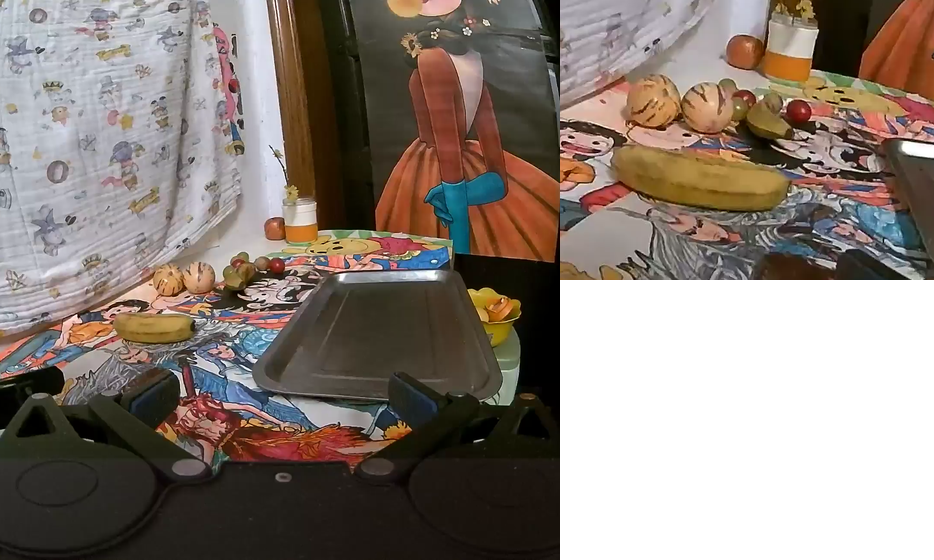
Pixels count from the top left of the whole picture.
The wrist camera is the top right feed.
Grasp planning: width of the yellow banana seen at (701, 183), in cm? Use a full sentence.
The breadth of the yellow banana seen at (701, 183) is about 3.8 centimetres.

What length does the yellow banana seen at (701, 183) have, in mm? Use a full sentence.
The actual length of the yellow banana seen at (701, 183) is close to 124 millimetres.

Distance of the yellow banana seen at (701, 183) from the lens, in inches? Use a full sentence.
Seen from the camera, the yellow banana seen at (701, 183) lies at a depth of 12.7 inches.

